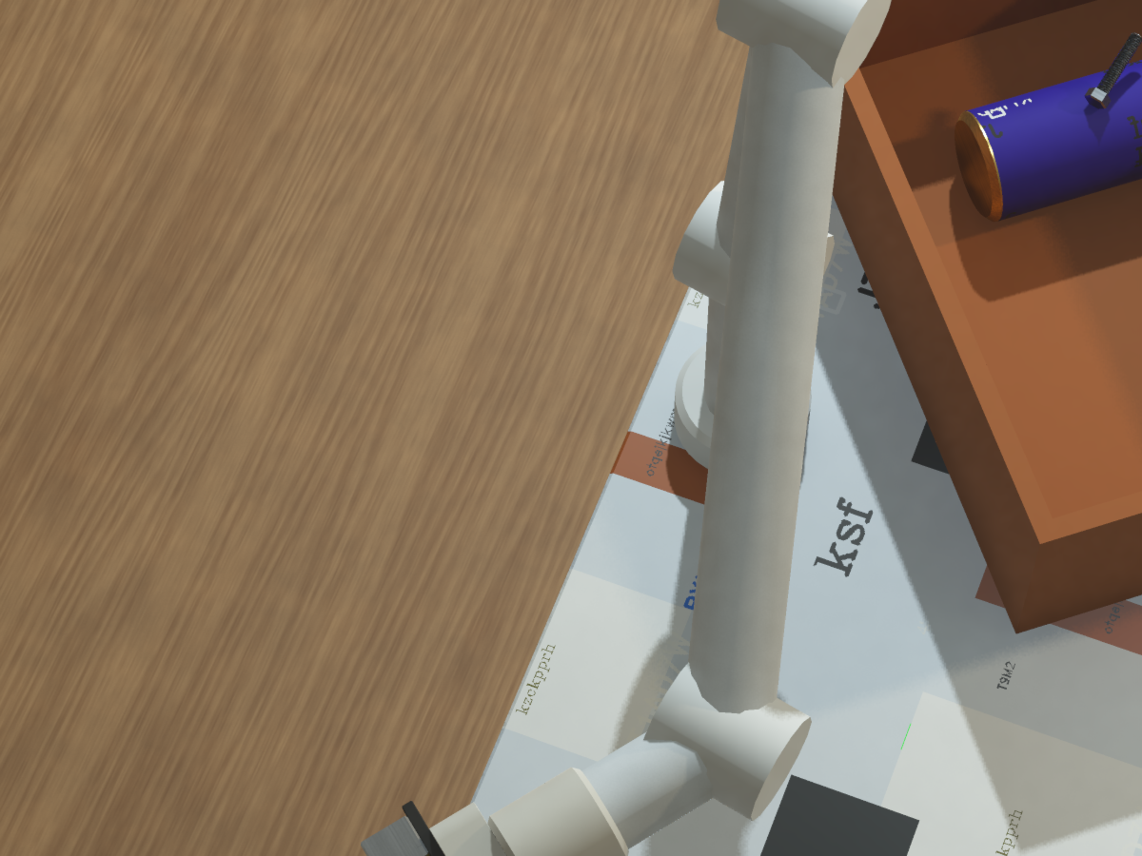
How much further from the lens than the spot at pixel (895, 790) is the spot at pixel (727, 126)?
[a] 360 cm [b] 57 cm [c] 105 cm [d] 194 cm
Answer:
c
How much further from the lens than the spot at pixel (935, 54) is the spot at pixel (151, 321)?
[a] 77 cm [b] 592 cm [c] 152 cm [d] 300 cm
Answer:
a
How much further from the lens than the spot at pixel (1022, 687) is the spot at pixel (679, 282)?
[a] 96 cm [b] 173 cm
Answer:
a
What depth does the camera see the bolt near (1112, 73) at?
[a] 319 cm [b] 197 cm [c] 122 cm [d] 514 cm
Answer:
b
